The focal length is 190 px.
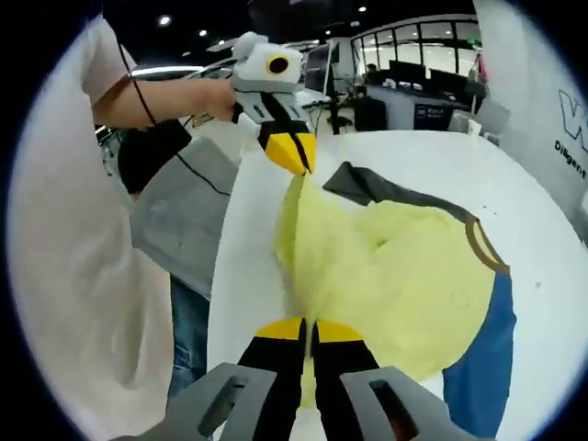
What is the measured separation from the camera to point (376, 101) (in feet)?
6.996

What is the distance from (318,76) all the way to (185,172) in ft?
2.068

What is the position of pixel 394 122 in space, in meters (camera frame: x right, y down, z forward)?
(1.108, -1.337, 1.970)

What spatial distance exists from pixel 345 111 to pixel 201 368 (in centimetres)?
418.8

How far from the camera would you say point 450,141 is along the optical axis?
566 mm

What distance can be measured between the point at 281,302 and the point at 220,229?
0.780 feet

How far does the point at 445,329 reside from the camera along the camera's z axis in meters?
0.184

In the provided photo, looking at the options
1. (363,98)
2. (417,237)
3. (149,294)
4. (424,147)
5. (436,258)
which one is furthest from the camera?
(363,98)

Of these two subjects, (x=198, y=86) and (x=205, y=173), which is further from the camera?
(x=205, y=173)

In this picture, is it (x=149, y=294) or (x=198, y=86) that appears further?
(x=198, y=86)

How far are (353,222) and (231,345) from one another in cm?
28.0

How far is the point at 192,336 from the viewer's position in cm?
21.0

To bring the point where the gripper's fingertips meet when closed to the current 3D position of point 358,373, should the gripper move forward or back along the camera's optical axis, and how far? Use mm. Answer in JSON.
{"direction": "back", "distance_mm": 73}

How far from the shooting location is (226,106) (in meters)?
0.226

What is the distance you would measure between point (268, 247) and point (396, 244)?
216 millimetres

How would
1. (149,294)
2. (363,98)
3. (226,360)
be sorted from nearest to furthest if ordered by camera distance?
(149,294) → (226,360) → (363,98)

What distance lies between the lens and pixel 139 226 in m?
0.229

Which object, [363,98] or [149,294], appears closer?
[149,294]

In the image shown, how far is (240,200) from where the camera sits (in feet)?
1.472

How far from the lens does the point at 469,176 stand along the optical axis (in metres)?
0.394

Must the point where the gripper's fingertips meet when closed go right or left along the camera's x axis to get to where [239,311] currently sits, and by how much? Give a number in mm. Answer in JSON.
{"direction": "left", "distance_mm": 108}

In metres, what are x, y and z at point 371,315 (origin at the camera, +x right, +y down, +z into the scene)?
(0.084, 0.108, 0.219)

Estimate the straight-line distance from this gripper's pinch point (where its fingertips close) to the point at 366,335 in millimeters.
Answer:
122

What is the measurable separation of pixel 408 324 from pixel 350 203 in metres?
0.253

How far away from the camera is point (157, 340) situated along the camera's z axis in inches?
5.54

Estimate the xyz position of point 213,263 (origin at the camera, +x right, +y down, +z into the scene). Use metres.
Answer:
(-0.173, 0.063, 0.335)

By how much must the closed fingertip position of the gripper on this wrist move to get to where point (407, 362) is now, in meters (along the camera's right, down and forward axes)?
(0.111, 0.104, 0.042)
